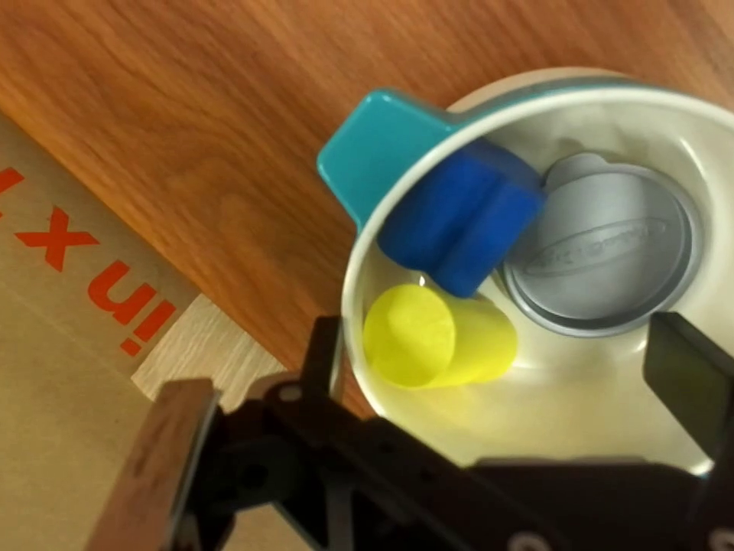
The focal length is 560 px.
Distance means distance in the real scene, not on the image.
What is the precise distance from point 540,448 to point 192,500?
0.437 ft

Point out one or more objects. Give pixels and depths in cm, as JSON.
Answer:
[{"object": "yellow cylinder", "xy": [412, 336], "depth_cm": 15.6}, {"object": "blue block", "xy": [462, 214], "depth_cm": 15.1}]

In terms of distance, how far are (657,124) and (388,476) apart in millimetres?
136

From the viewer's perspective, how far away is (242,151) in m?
0.205

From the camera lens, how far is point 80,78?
202 millimetres

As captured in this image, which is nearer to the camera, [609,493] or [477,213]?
[609,493]

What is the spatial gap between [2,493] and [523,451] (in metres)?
0.167

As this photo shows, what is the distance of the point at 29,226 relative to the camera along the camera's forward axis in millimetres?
230

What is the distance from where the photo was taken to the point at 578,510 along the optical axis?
0.276 ft

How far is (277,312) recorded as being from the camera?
9.24 inches

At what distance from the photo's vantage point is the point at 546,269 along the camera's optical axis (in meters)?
0.196

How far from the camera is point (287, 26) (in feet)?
0.599

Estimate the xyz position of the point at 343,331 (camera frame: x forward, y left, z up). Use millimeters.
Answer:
(152, 6, -15)

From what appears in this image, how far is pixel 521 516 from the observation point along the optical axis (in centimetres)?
7.3

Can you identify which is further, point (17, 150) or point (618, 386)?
point (17, 150)

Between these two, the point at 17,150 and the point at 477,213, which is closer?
the point at 477,213

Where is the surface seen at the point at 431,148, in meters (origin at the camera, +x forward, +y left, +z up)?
(0.134, -0.016, 0.031)

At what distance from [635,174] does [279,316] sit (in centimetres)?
14.5
